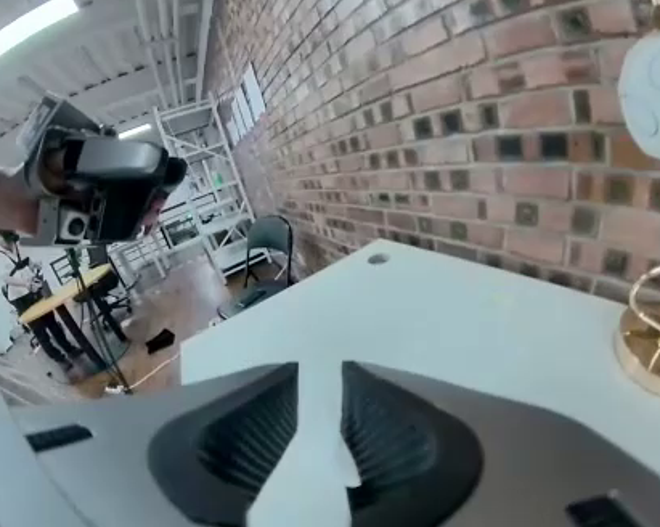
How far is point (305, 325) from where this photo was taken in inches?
18.48

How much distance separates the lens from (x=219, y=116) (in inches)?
85.09

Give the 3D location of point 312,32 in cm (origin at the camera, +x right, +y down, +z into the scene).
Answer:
(-5.3, -73.0, 57.3)

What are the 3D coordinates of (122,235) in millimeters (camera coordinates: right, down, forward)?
(-208, -24, 197)

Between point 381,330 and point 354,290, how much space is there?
0.140 meters

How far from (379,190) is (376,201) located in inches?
1.84

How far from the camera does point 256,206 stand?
7.772 ft

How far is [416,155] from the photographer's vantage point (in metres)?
0.529

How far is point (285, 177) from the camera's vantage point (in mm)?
1324

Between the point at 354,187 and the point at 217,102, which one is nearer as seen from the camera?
the point at 354,187

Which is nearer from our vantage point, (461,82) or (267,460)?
(267,460)

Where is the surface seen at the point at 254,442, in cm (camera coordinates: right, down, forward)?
(-2.8, 6.9, 8.0)

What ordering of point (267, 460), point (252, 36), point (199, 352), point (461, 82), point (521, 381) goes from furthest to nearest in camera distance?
point (252, 36)
point (199, 352)
point (461, 82)
point (521, 381)
point (267, 460)

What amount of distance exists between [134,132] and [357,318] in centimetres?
465.4

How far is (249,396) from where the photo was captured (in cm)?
8.1

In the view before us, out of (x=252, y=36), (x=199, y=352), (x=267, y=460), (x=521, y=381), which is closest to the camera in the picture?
(x=267, y=460)

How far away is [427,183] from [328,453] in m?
0.561

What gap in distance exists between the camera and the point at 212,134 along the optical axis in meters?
2.767

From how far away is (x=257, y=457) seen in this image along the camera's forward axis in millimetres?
81

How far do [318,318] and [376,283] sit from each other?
0.491 feet

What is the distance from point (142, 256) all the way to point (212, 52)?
370.1cm

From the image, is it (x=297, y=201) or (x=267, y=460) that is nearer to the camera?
(x=267, y=460)

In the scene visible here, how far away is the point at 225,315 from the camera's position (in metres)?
1.264
